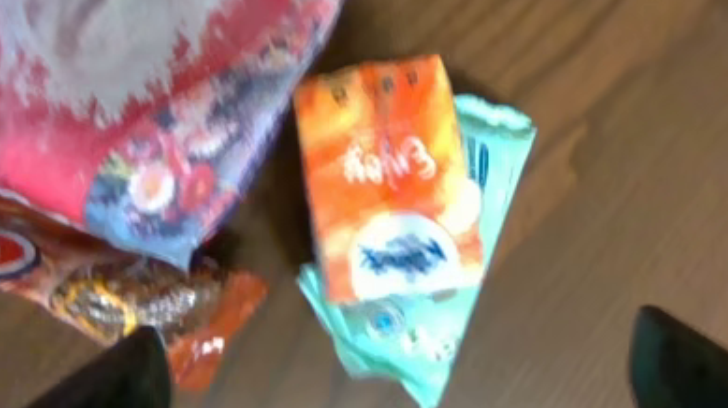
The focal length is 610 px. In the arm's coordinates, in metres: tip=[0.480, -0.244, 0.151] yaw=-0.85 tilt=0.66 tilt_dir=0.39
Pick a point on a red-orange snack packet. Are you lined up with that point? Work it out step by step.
Red-orange snack packet: at (392, 189)
Spot straight below the gripper: (289, 308)
Error right in the image: about 0.025 m
Error up in the image: about 0.041 m
Image right, in the arm's axes = (cos(yaw), sin(yaw)) = (cos(-0.85), sin(-0.85)) = (0.660, -0.751)
Image up, in the arm's axes = (-sin(yaw), cos(yaw)) = (0.751, 0.660)
Move = error right * image right + error up * image up = 0.025 * (0.660, -0.751) + 0.041 * (0.751, 0.660) = (0.047, 0.008) m
New position = tip + move = (0.480, -0.244) + (0.047, 0.008) = (0.527, -0.236) m
Distance to move = sqrt(0.047^2 + 0.008^2) = 0.048 m
Lined up (within 0.02 m)? 0.048 >= 0.02, so no
